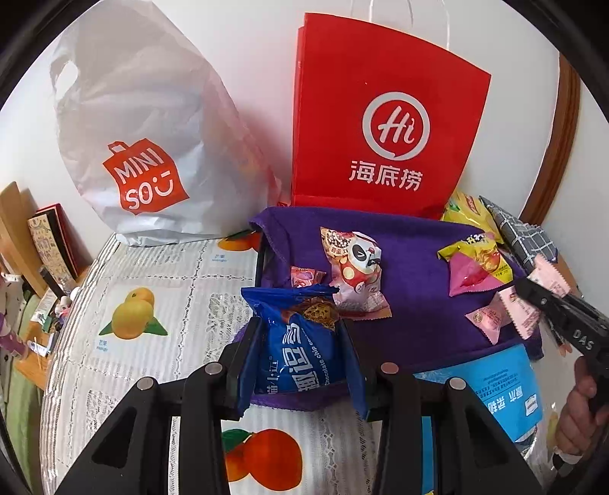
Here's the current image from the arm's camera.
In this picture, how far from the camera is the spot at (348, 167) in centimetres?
25.2
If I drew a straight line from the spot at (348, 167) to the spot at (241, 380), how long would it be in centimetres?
24.8
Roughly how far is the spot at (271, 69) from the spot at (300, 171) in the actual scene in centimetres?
17.6
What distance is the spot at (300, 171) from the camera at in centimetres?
25.5
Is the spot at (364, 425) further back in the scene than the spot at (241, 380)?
Yes
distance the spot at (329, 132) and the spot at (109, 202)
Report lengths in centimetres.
26.9
